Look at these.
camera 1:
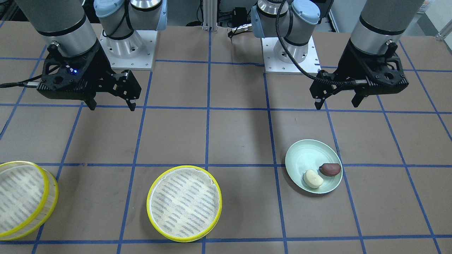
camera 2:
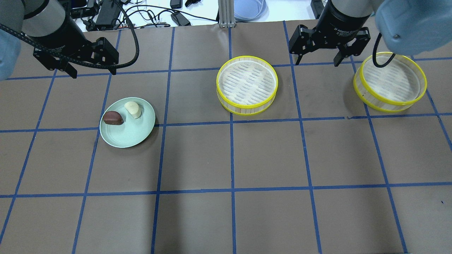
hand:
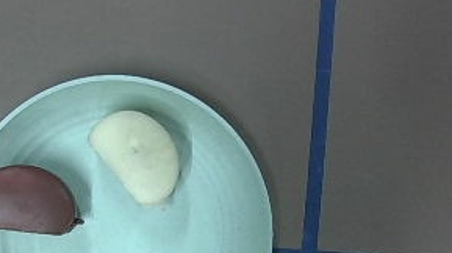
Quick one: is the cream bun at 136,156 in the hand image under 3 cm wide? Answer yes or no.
No.
